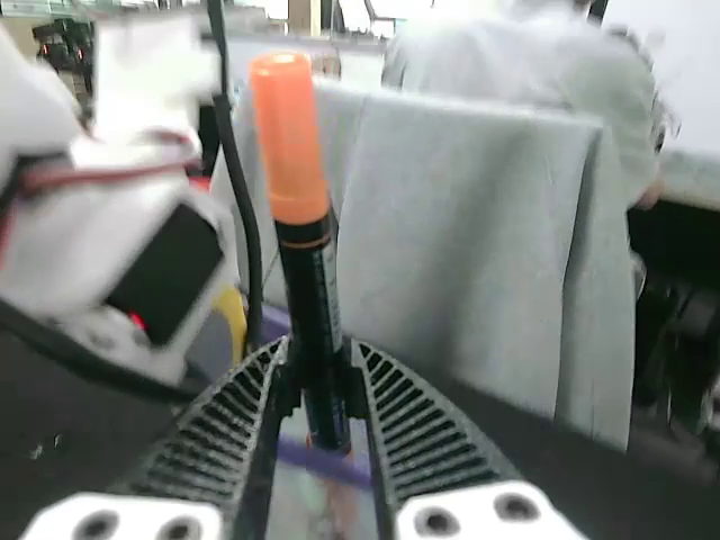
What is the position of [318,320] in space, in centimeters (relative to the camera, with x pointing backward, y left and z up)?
(-11.8, 0.8, -1.3)

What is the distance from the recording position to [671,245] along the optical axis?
1.49 m

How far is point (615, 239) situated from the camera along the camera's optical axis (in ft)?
1.64

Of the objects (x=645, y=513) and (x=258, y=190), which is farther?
(x=258, y=190)

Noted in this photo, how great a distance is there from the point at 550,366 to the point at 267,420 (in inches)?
18.70

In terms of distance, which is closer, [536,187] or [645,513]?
[645,513]

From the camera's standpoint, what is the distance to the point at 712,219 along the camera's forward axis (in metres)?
1.41

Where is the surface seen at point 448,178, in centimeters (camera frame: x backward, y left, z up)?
(-52.3, -9.8, 8.9)

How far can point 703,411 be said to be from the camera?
151.9 cm

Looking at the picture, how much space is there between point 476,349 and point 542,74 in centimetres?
31.5

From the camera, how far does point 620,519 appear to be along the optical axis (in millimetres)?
333

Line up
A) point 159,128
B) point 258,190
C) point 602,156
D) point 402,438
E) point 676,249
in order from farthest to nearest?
point 676,249, point 258,190, point 602,156, point 159,128, point 402,438

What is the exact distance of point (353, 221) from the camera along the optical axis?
58.2cm

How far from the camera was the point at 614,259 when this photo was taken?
1.652 ft

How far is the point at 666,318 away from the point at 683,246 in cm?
23.4

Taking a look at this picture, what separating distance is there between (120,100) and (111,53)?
0.047ft

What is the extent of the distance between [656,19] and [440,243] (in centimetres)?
156.7

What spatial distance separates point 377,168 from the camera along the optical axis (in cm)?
55.8

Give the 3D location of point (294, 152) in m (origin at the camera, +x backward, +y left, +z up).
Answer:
(-0.095, 0.011, 0.021)

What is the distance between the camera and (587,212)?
0.49 metres

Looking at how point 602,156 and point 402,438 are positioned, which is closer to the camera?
point 402,438

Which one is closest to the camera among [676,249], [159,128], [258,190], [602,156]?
[159,128]

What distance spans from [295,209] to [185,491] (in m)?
0.05
